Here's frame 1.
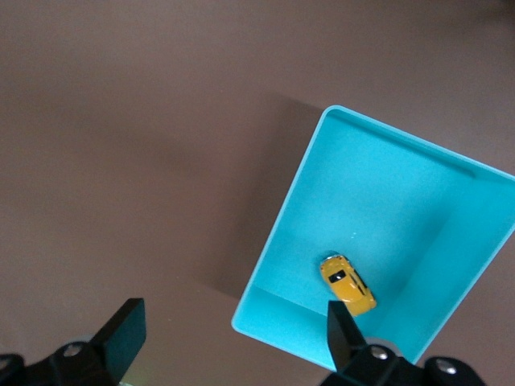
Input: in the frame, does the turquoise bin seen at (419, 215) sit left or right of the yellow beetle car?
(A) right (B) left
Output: A
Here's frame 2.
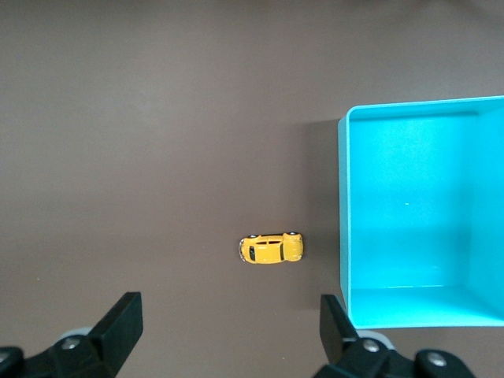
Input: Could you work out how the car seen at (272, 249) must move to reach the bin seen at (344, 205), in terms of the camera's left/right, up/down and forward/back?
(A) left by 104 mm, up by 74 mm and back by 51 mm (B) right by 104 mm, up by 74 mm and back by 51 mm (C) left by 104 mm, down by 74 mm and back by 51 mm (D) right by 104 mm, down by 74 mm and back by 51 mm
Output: B
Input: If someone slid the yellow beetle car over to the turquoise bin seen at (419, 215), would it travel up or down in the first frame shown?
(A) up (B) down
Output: A
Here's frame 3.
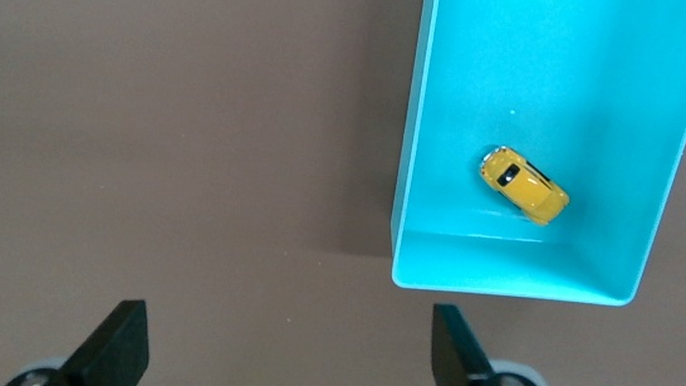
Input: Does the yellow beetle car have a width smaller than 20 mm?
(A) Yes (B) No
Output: B
